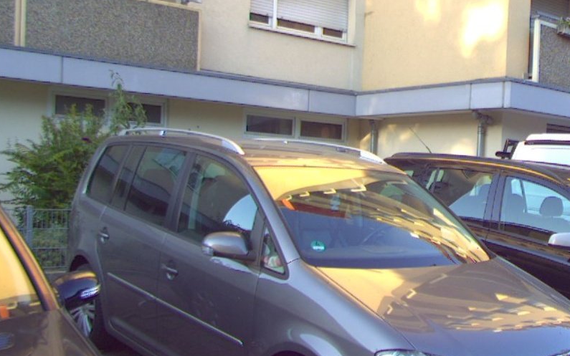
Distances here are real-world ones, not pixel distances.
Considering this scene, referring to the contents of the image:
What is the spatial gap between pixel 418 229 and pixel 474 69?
8.95 meters

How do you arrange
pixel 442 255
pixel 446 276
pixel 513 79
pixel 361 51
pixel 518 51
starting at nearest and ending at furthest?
pixel 446 276 → pixel 442 255 → pixel 513 79 → pixel 518 51 → pixel 361 51

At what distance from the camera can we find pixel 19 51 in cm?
1130

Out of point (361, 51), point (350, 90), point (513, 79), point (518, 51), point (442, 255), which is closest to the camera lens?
point (442, 255)

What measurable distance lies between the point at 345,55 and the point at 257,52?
207 centimetres

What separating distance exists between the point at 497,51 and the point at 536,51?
665 millimetres

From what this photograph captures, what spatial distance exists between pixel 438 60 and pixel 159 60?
504cm

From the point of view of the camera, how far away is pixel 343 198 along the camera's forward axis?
445cm

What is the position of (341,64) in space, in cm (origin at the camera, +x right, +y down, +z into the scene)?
(121, -228, 1490)

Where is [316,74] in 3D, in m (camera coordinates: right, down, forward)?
(0.68, -2.03, 14.63)

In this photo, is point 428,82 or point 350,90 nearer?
point 428,82

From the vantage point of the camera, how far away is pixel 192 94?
12.6m

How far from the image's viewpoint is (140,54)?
1252 cm

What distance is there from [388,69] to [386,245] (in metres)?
11.0

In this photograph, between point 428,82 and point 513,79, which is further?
point 428,82

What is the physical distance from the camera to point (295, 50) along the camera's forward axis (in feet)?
47.2

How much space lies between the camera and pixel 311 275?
337 cm

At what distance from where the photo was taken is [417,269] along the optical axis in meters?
3.51

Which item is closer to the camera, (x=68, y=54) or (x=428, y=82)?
(x=68, y=54)

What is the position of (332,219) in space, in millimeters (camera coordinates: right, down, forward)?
(356, 295, 5189)

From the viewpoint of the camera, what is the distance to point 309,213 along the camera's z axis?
475 centimetres

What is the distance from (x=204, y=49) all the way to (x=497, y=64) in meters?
5.31

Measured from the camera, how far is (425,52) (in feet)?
44.6
